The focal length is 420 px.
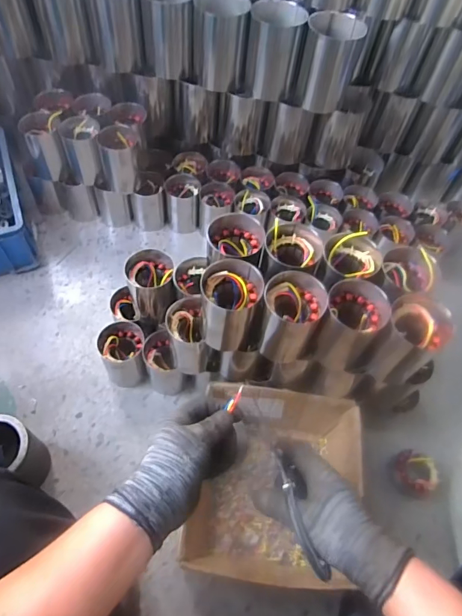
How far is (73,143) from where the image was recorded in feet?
3.184

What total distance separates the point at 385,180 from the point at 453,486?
824 millimetres

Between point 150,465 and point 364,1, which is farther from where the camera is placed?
point 364,1

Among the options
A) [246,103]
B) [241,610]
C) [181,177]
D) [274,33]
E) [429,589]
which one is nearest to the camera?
[429,589]

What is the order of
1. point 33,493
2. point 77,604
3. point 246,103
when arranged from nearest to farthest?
point 77,604 → point 33,493 → point 246,103

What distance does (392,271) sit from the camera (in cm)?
68.9

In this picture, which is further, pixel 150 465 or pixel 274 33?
pixel 274 33

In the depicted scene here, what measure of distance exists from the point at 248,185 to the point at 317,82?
0.295 m

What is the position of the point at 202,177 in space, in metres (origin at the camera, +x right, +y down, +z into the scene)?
(-0.075, -0.344, 1.122)

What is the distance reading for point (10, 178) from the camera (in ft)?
3.326

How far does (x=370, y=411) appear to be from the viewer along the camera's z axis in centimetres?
79.4

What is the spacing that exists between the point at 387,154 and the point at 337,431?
0.788 m

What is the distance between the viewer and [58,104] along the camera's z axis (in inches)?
40.40

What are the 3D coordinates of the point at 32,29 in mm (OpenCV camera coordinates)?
(-446, -624, 954)

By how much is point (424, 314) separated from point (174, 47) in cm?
78.7

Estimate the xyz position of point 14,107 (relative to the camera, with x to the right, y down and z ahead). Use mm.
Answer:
(-561, -519, 1103)

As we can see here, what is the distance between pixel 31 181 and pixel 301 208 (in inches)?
26.55

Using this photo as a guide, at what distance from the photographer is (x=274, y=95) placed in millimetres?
988

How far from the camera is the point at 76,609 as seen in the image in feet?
1.035

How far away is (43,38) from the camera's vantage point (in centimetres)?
96.9

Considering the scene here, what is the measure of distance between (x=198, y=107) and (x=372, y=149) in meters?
0.481

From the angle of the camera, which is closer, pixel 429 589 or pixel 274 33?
pixel 429 589

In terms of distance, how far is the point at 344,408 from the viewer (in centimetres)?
80.0
